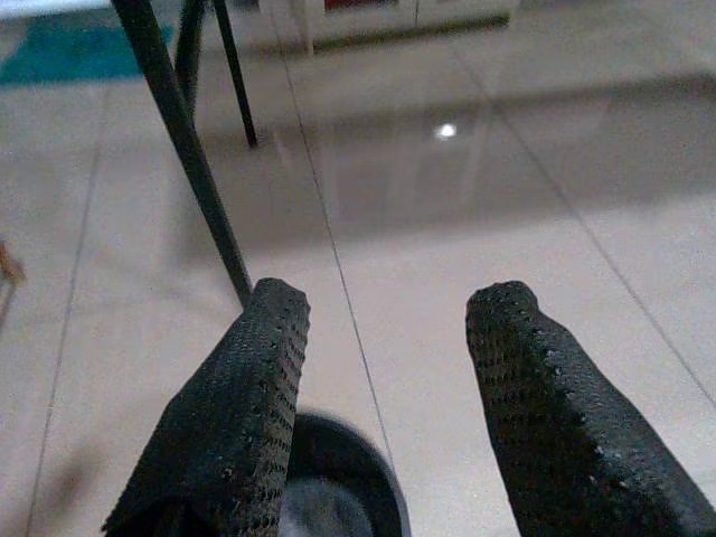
Query: Tell me the distance from the camera to pixel (386, 258). I need it in millimetres. Number only.
Result: 981
Query: In this image, which is closer: pixel (364, 336) or pixel (597, 226)?
Result: pixel (364, 336)
Query: What's the range from the camera to pixel (339, 213) in millimetres? Number only.
Result: 1060
Query: camera to pixel (702, 391) distance pls
I need it in millimetres. Number only.
Result: 812
Query: Which lies at a shorter distance from the camera: pixel (66, 406) or pixel (253, 367)?
Result: pixel (253, 367)
